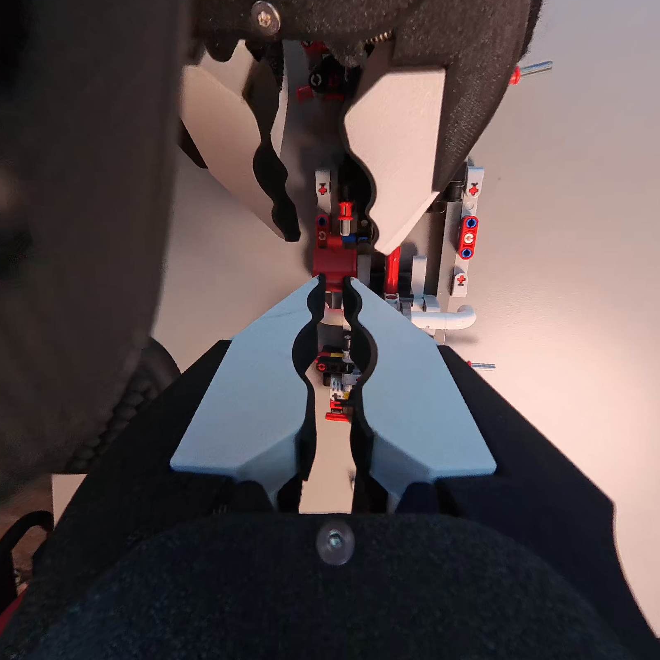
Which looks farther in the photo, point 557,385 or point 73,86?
point 557,385

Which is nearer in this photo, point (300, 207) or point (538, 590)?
point (538, 590)

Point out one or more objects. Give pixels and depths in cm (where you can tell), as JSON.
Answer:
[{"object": "white curved pipe", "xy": [451, 317], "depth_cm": 17.1}, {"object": "small pin", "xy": [482, 365]}]

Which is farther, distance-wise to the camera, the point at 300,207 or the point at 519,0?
the point at 300,207

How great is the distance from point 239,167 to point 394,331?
0.077 m

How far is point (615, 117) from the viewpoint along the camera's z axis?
6.24 inches

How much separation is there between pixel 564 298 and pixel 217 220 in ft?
0.728

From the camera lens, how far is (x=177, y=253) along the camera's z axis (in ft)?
0.726

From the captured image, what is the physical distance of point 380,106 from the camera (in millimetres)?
80

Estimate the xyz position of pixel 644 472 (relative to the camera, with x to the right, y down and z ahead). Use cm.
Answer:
(22.6, 10.1, 24.2)

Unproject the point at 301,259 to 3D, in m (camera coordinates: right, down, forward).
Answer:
(-0.019, -0.047, 0.212)

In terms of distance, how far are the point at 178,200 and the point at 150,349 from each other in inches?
4.37

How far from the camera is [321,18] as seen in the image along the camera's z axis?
0.060 m

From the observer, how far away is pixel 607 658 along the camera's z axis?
0.042 m

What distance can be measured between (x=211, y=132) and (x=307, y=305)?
6.1 centimetres

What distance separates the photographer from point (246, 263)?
21.9 cm

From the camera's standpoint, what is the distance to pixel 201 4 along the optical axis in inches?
2.45

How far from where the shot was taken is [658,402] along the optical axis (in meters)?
0.218
